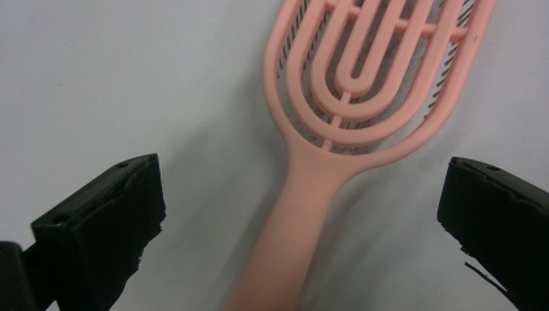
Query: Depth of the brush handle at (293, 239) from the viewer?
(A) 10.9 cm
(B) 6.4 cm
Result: A
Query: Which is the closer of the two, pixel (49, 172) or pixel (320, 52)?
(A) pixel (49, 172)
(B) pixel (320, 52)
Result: B
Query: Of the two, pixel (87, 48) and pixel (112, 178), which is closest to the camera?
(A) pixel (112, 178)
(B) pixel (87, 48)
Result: A
